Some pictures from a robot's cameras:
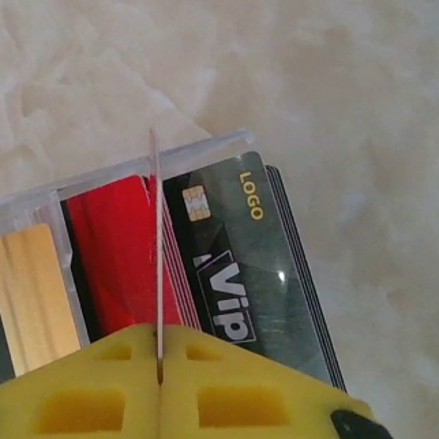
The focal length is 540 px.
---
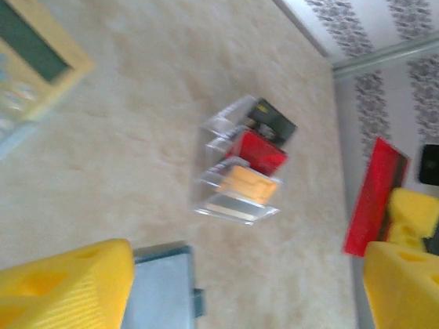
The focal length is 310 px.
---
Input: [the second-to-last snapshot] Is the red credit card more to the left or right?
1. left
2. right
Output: 1
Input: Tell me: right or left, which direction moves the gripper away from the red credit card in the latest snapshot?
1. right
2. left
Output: 2
